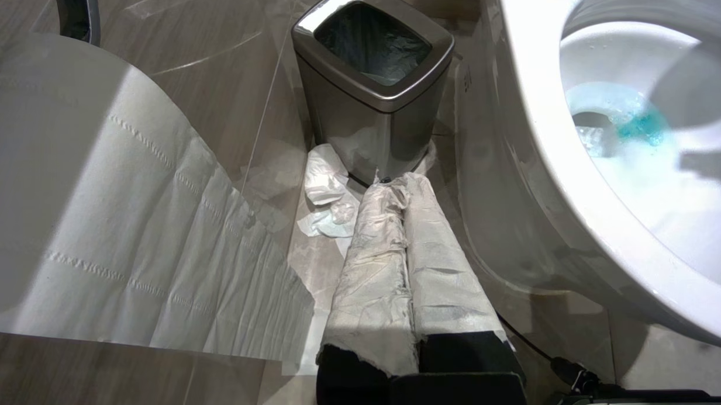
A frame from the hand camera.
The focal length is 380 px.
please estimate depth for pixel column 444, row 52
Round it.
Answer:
Roughly 56 cm
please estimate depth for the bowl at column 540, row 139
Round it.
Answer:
Roughly 36 cm
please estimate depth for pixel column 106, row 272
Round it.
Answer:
Roughly 14 cm
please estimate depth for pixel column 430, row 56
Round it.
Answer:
Roughly 57 cm
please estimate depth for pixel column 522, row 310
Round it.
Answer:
Roughly 72 cm
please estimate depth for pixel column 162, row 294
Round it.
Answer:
Roughly 18 cm
